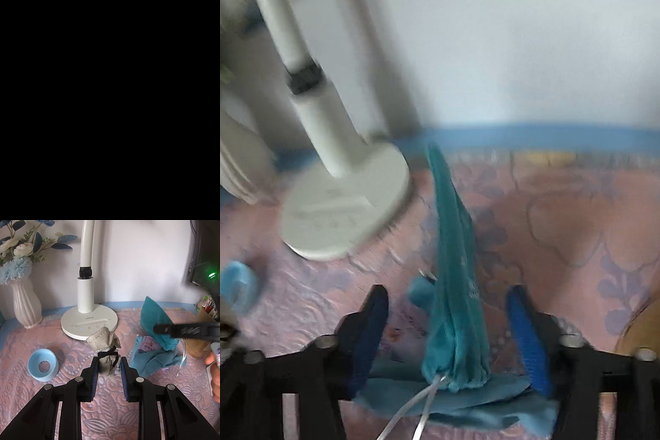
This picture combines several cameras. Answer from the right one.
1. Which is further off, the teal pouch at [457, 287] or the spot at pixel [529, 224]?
It would be the spot at pixel [529, 224].
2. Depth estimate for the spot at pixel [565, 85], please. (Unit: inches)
Estimated at 9.1 in.
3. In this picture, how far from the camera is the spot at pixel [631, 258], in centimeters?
It's roughly 16.7 cm from the lens.
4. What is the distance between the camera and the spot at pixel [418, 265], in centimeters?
20.6 cm, roughly.
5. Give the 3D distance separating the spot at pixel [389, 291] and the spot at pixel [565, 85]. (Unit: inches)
It's about 10.7 in.
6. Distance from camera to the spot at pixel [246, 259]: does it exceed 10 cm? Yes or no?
yes
